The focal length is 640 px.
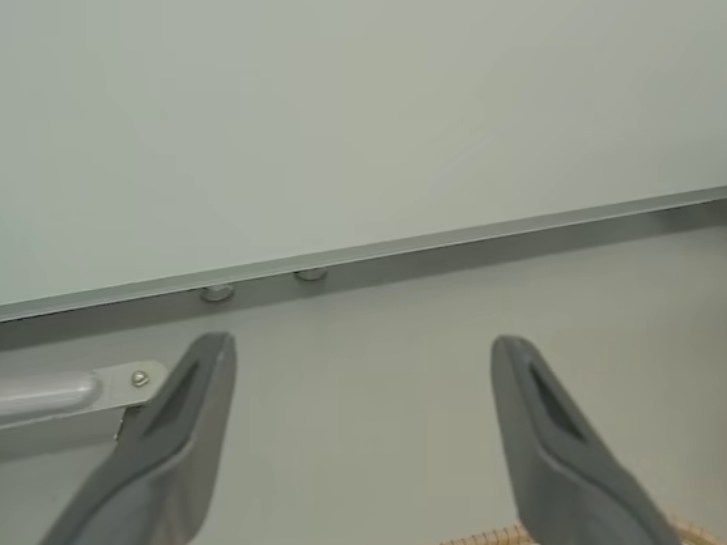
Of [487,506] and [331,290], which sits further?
[331,290]

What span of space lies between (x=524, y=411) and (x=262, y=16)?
0.476 metres

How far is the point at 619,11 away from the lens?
580 mm

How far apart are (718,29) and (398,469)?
514 millimetres

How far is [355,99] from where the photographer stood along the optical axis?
1.863 feet

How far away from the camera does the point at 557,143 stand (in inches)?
25.84

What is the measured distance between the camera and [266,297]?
733mm

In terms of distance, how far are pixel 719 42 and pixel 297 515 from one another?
1.957 feet

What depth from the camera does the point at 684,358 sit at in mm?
660

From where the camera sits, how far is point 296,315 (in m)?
0.713

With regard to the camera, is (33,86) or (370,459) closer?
(33,86)

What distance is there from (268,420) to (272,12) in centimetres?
35.9

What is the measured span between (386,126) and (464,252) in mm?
251

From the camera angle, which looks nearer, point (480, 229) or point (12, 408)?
point (12, 408)

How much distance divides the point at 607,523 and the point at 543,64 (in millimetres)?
583

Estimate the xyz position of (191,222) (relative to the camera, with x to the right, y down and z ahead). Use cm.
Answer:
(-16.2, -4.7, 60.2)

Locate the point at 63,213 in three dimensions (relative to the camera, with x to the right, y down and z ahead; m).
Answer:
(-0.266, -0.053, 0.560)

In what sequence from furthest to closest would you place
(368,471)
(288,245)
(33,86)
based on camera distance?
1. (288,245)
2. (368,471)
3. (33,86)

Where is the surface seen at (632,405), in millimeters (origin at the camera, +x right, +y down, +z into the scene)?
(263, 130, 616)

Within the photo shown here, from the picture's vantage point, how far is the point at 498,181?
670 millimetres

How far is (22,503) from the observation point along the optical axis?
53.7 cm

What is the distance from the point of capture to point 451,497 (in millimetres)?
543

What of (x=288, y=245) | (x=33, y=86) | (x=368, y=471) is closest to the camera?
(x=33, y=86)
